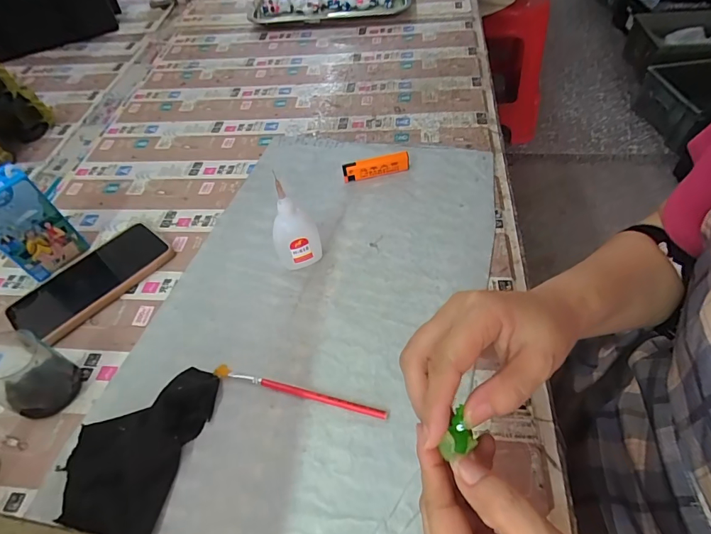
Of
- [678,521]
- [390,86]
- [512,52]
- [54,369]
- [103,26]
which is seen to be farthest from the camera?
[512,52]

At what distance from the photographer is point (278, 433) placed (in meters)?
0.322

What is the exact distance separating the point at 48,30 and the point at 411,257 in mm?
853

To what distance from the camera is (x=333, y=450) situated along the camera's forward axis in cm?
31.2

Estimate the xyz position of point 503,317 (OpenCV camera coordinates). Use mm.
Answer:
(78, 27, 219)

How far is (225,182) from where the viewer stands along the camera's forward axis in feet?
1.743

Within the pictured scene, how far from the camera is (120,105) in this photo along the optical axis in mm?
669

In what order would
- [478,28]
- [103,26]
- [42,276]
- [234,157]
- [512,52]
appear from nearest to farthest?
[42,276]
[234,157]
[478,28]
[103,26]
[512,52]

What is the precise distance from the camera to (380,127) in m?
0.567

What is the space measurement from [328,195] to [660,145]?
1.550 metres

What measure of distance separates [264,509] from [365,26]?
758mm

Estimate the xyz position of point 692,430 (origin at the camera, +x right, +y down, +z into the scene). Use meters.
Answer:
(0.211, 0.102, 0.259)

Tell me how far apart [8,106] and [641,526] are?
0.892m

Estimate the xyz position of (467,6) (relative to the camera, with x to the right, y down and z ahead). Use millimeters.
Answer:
(204, -475, 753)

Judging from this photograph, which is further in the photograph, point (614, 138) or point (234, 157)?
point (614, 138)

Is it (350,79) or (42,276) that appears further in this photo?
(350,79)

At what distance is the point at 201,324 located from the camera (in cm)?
39.4

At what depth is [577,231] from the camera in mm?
1315

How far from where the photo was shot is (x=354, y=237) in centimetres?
44.6

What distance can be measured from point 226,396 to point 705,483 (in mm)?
336

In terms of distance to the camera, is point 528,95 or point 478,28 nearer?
point 478,28

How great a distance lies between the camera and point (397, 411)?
0.323 m

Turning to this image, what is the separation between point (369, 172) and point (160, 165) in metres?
0.293
